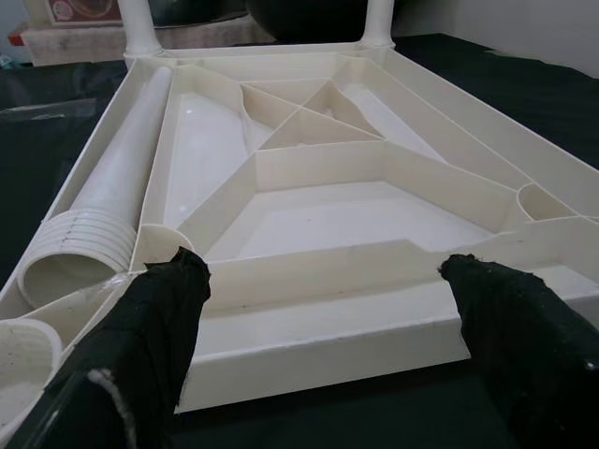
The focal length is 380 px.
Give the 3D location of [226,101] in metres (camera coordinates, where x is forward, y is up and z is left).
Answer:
(0.383, 0.125, 0.076)

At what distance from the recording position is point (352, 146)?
0.25 metres

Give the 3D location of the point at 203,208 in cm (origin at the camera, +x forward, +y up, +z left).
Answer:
(20.4, 0.9, 5.3)

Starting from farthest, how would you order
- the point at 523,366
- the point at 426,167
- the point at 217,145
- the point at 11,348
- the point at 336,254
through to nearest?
the point at 217,145
the point at 426,167
the point at 336,254
the point at 11,348
the point at 523,366

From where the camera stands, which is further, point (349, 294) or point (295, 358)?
point (349, 294)

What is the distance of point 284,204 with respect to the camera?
0.806 ft

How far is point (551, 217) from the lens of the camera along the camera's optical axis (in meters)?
0.22

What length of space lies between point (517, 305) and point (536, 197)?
7.17 inches

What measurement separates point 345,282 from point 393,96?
274 mm

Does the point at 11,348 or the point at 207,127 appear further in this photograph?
the point at 207,127

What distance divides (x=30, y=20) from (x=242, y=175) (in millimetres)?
862

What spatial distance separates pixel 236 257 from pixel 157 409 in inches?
5.35

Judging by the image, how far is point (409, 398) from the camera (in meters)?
0.15

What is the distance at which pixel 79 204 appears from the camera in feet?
0.65

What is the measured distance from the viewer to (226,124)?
0.35 meters

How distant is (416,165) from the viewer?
24.8cm

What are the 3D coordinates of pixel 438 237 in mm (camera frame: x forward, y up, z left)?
(224, -7, -80)

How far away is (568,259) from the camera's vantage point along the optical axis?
197 millimetres

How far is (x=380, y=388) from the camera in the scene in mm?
151

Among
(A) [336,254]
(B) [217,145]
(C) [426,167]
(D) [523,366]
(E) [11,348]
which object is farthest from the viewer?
(B) [217,145]

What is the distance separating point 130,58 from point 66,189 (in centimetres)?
27.9

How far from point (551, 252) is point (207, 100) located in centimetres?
33.4

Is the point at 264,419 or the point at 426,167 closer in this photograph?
the point at 264,419
